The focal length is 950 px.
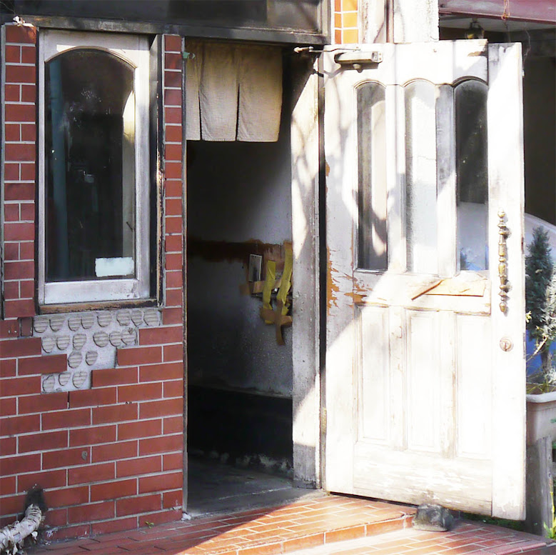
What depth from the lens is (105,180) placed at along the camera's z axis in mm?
5180

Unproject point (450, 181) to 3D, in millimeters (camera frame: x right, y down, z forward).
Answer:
(974, -542, 5406)

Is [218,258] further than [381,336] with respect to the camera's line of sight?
Yes

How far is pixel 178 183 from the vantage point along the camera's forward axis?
5.29m

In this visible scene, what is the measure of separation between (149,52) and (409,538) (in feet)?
10.0

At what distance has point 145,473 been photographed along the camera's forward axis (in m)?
5.23

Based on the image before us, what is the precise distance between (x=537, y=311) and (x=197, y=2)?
2.87 metres

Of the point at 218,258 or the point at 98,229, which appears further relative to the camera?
the point at 218,258

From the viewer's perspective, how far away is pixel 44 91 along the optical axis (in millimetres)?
4922

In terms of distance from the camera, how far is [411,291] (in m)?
5.53

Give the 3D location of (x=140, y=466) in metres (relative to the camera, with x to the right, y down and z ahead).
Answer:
(-0.75, 1.03, 5.21)

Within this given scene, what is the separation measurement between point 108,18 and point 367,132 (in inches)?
65.4

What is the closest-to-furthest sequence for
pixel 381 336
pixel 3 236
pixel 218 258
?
pixel 3 236
pixel 381 336
pixel 218 258

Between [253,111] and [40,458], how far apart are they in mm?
2546

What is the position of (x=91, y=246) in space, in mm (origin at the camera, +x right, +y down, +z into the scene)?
(-1004, -169, 5145)

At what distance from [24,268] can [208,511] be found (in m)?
1.85

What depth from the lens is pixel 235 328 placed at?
6867 mm

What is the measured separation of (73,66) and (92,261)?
1030mm

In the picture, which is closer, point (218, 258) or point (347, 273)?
point (347, 273)

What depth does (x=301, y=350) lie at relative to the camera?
19.9 feet

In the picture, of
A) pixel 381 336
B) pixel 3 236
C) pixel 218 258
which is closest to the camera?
pixel 3 236

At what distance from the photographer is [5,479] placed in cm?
477

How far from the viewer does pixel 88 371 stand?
5039 mm
